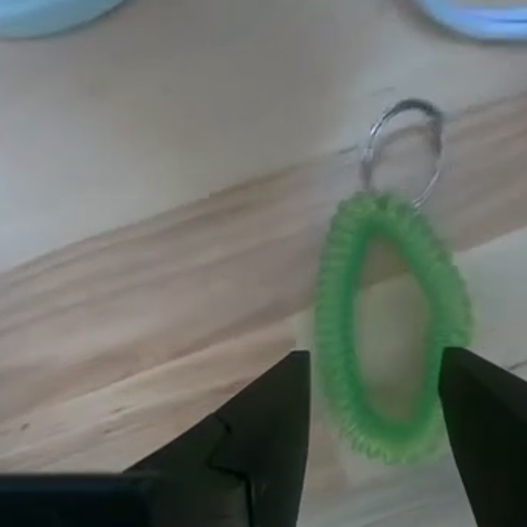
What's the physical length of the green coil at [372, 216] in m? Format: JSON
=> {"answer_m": 0.061}
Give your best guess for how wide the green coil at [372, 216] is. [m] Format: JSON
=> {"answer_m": 0.036}
